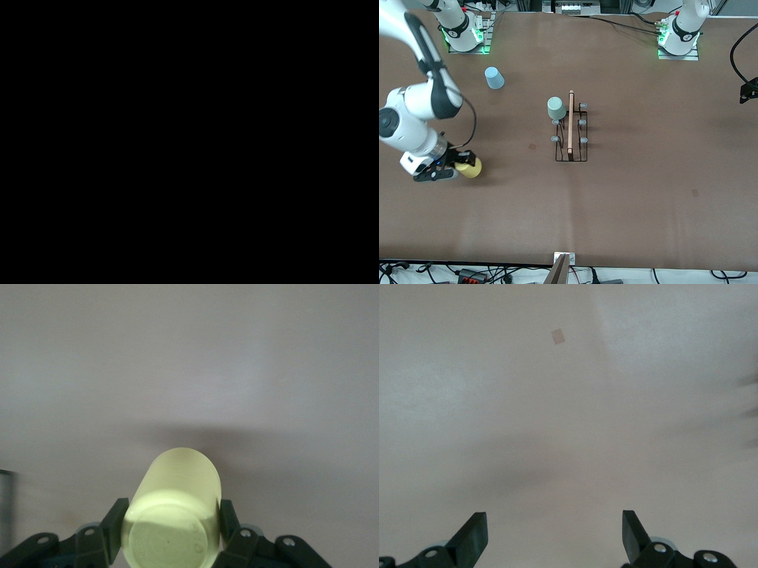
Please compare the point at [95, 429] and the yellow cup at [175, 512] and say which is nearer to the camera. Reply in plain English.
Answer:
In the comparison between the point at [95, 429] and the yellow cup at [175, 512], the closer to the camera is the yellow cup at [175, 512].
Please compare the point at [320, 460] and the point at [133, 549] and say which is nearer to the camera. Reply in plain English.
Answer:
In the comparison between the point at [320, 460] and the point at [133, 549], the closer to the camera is the point at [133, 549].
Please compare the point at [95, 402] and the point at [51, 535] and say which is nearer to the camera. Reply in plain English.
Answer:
In the comparison between the point at [95, 402] and the point at [51, 535], the closer to the camera is the point at [51, 535].
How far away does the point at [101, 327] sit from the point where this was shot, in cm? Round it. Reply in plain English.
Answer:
The depth of the point at [101, 327] is 33cm.
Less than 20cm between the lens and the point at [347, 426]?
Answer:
nope
